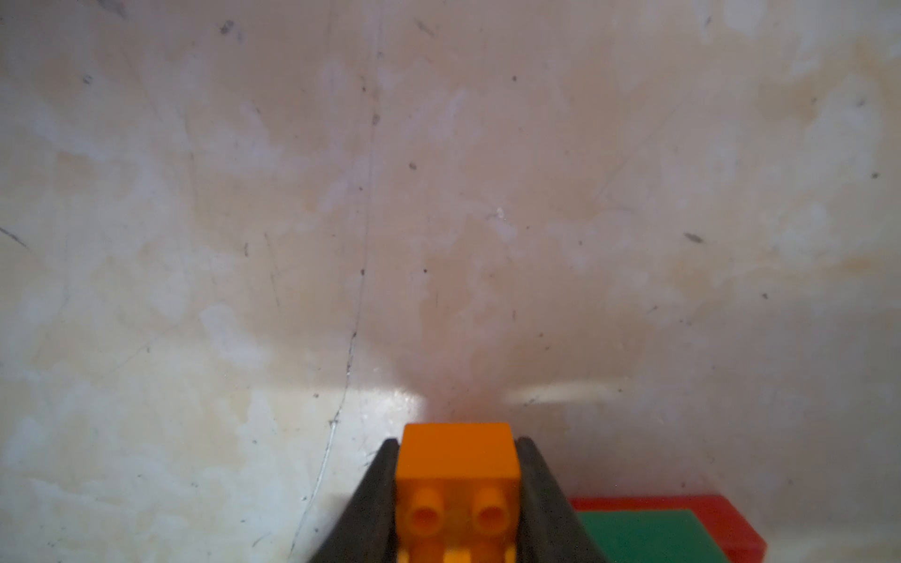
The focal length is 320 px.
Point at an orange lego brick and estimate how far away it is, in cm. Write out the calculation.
Location: (458, 462)
Opposite edges: (396, 493), (519, 493)
Span in the image = 519 − 396 = 123 px
True span ≈ 3.0 cm
Distance = focal length × true span / span in the image = 320 × 3.0 / 123 = 7.8 cm
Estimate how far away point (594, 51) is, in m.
0.09
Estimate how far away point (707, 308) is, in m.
0.11
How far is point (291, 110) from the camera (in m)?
0.09
